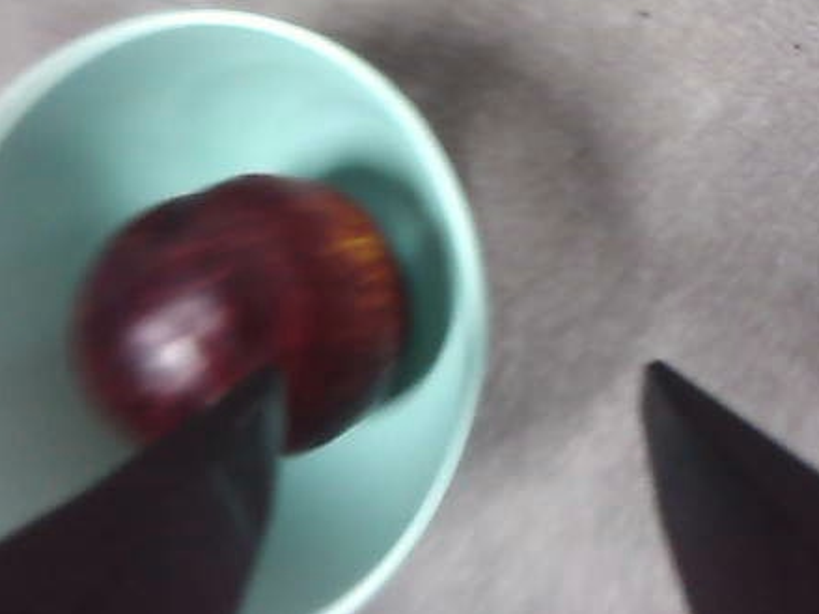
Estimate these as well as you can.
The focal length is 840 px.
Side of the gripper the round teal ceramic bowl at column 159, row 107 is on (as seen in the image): left
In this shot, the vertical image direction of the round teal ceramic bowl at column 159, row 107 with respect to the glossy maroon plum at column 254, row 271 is up.
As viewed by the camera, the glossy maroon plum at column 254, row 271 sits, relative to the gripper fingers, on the left.
